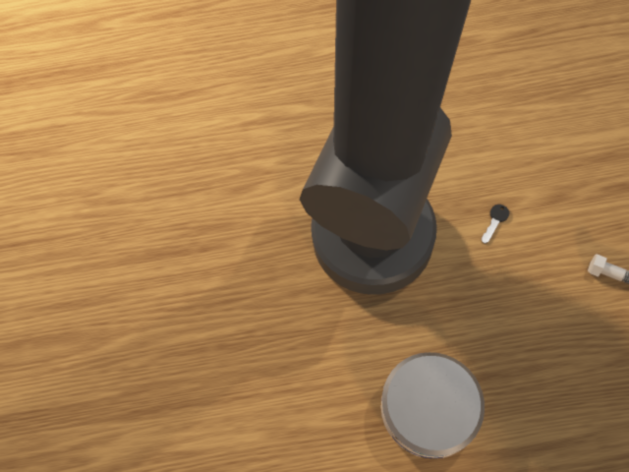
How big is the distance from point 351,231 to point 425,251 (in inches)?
4.19

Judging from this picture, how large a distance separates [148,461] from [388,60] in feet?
1.340

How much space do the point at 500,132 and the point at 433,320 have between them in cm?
22.3

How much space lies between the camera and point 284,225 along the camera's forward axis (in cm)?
62.9

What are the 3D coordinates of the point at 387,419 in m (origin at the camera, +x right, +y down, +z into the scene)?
(0.061, 0.152, 0.513)

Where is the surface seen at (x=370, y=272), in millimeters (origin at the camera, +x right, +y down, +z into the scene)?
(51, 34, 565)

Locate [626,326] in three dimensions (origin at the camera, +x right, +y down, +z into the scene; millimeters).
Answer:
(285, 83, 564)

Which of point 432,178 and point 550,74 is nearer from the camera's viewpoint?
point 432,178

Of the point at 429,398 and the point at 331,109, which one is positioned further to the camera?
the point at 331,109

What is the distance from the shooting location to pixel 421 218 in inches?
22.98

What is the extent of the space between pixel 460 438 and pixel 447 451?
15 millimetres

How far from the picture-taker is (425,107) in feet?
1.193

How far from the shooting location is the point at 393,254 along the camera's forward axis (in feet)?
1.872

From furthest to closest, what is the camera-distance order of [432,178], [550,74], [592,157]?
[550,74]
[592,157]
[432,178]

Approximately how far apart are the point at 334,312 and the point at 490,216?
0.605ft

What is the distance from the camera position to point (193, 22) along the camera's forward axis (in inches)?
29.50

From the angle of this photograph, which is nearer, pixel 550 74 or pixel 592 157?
pixel 592 157

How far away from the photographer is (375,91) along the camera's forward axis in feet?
1.133

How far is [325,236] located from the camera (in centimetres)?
58.2

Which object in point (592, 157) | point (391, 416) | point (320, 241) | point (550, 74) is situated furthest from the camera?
point (550, 74)

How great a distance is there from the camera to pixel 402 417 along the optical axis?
51.1cm

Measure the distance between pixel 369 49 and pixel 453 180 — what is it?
34.2 centimetres

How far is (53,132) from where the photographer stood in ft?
2.280
